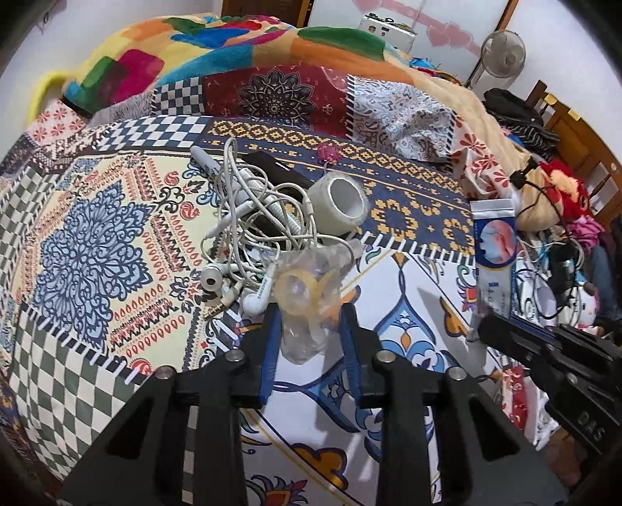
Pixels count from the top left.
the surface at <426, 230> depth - 17.9 centimeters
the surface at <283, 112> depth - 28.2 centimeters
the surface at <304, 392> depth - 10.6 centimeters
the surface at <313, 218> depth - 13.5 centimeters
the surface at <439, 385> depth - 6.1 centimeters
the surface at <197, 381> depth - 6.3 centimeters
